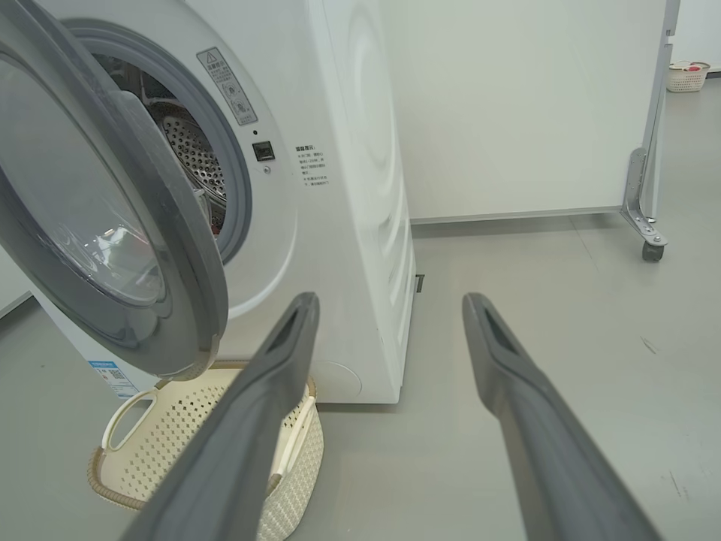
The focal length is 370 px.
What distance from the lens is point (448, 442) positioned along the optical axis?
532 millimetres

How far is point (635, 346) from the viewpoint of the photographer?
615 mm

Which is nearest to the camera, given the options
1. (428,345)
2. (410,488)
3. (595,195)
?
(410,488)

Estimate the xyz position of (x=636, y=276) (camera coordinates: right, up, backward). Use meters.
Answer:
(0.616, -0.011, -0.784)

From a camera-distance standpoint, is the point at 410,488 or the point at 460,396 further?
the point at 460,396

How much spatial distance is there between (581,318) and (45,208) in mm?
916

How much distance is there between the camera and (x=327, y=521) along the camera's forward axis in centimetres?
46.5

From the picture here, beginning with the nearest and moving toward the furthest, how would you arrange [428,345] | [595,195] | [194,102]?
[194,102] < [428,345] < [595,195]

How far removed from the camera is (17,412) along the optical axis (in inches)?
31.05

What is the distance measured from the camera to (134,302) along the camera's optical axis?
0.497 meters

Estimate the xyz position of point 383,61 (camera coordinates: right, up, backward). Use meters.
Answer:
(0.040, 0.365, -0.668)

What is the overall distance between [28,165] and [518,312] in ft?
2.761

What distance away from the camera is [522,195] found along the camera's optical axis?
3.161 ft

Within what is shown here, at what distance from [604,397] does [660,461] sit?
11.6cm

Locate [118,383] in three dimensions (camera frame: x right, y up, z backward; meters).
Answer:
(-0.461, -0.215, -0.690)

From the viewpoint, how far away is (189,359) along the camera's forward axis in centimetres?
37.8

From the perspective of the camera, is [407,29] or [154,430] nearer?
[154,430]

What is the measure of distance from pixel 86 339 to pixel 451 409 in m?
0.634

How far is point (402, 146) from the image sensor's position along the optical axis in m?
0.964

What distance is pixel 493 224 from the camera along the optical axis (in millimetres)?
1142

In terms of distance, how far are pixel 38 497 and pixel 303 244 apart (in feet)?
2.116

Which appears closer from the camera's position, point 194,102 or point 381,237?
point 194,102

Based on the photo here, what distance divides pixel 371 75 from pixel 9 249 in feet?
1.854
